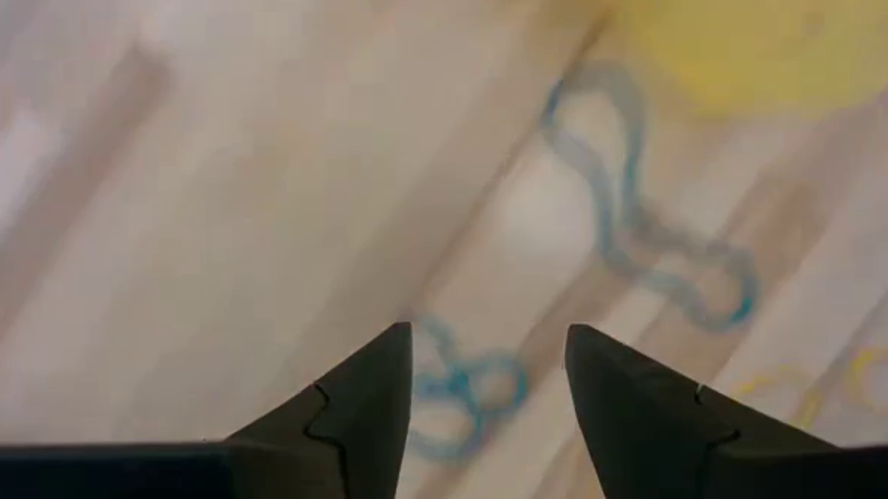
- Camera frame question: should the TCP go up or down to point at the yellow bin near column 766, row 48?
a) down b) up
- b) up
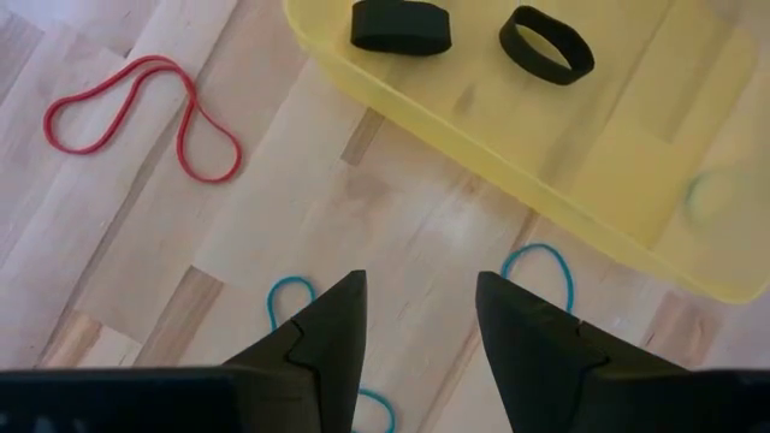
- Camera frame question: should the TCP go up or down to point at the yellow tray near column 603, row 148?
a) up b) down
- a) up
